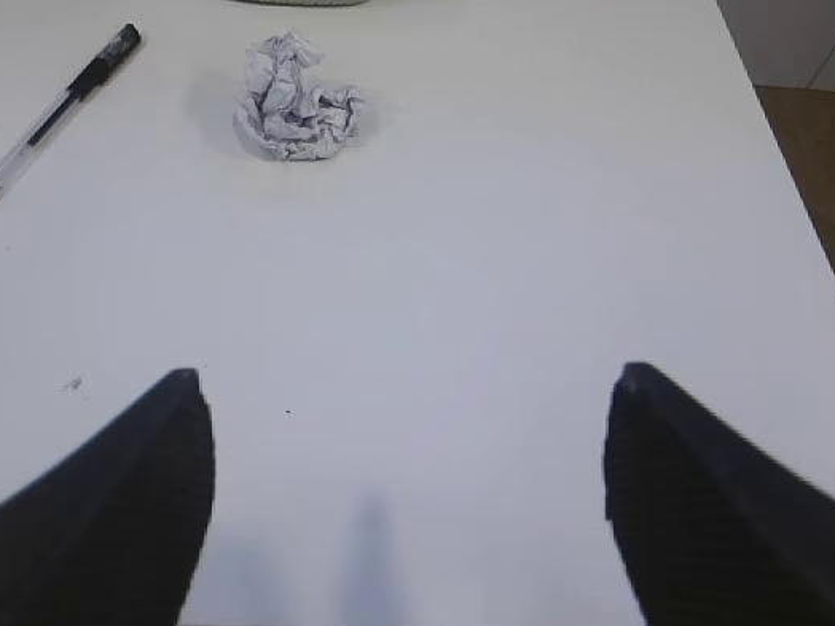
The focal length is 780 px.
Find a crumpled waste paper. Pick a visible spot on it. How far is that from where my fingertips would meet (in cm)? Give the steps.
Where the fingertips would meet: pixel (406, 387), depth ≈ 12.1 cm
Crumpled waste paper: pixel (295, 110), depth ≈ 42.7 cm
Ahead = object depth - fingertip depth = 42.7 - 12.1 = 30.6 cm
Right of the fingertips ≈ -6.4 cm
Down from the fingertips ≈ -8.7 cm
Total distance = √(ahead² + right² + down²) = √(30.6² + (-6.4)² + (-8.7)²) = 32.5 cm
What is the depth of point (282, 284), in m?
0.392
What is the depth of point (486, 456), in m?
0.347
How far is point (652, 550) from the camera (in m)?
0.101
